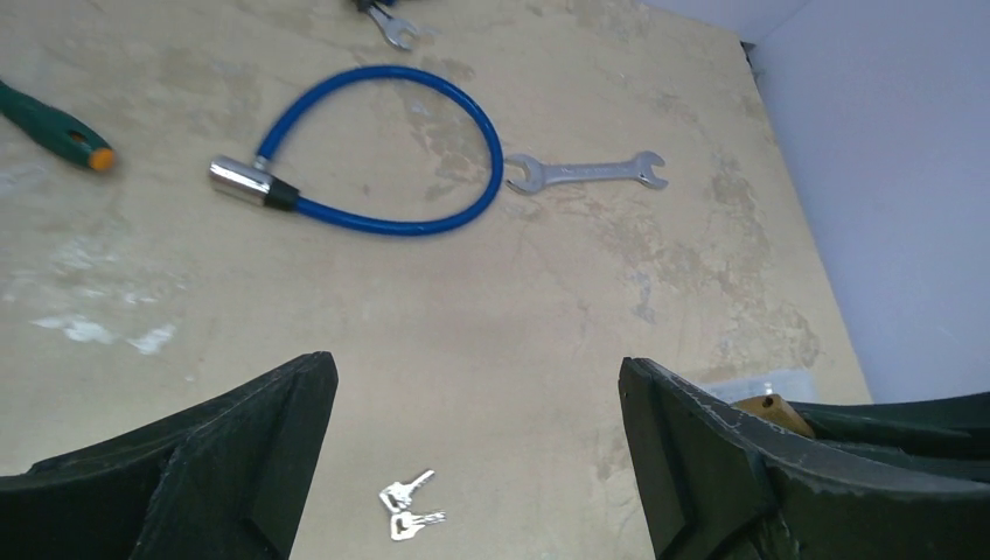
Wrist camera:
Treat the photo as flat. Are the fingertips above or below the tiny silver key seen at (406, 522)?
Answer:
above
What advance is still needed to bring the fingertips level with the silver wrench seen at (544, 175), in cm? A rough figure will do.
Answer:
35
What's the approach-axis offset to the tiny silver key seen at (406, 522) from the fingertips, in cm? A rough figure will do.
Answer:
3
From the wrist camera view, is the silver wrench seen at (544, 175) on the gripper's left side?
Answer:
no
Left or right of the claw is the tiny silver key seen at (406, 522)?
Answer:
left
